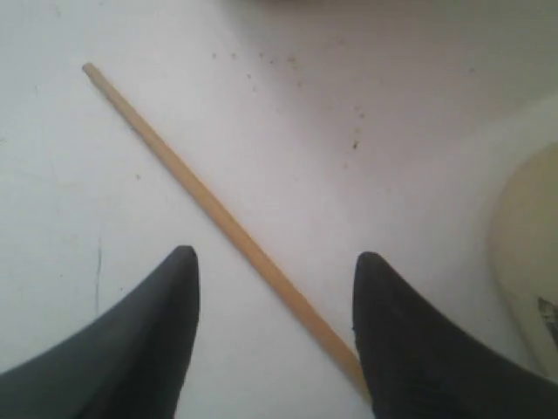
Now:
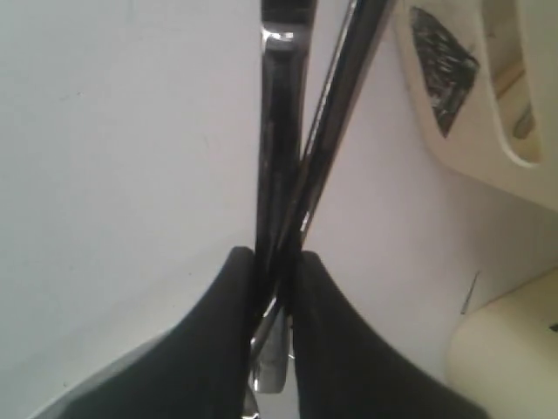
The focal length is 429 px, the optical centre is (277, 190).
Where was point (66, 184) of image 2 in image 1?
out of view
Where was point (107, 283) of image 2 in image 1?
out of view
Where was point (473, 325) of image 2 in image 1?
out of view
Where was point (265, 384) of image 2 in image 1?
moved
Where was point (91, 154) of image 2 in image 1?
out of view
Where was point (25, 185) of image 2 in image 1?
out of view
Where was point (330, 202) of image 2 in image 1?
out of view
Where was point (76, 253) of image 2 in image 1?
out of view
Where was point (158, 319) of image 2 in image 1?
out of view
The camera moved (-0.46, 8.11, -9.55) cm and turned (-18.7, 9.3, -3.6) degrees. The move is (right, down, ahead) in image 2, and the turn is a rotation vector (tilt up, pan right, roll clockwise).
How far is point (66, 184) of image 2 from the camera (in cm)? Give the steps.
Same point in image 1: out of view, so can't triangulate
Estimated depth ~ 26.9 cm
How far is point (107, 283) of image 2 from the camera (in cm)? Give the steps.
Same point in image 1: out of view, so can't triangulate
Estimated depth ~ 28.1 cm
